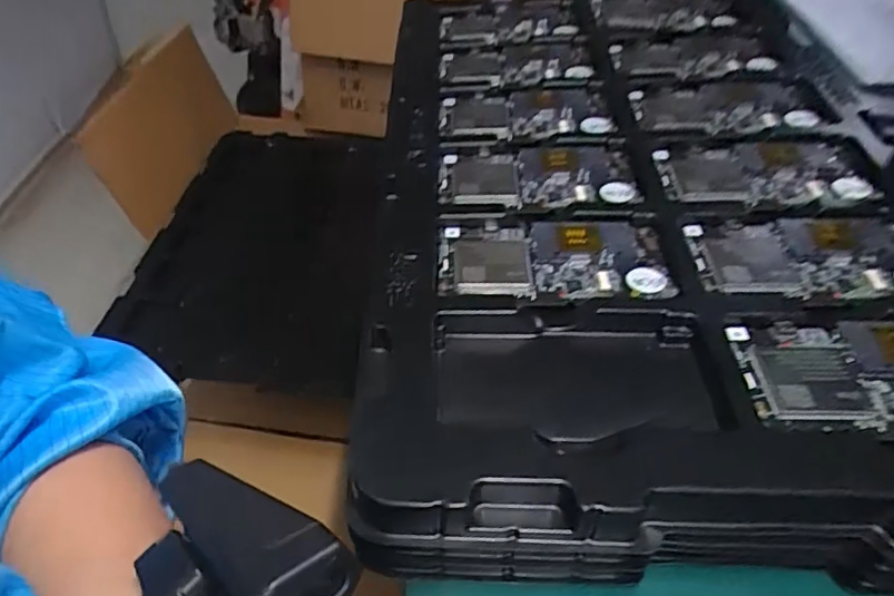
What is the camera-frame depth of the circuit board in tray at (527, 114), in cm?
47.6
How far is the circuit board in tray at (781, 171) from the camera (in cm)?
40.4
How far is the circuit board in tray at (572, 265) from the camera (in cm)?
35.7
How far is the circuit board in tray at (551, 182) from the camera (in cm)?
41.5
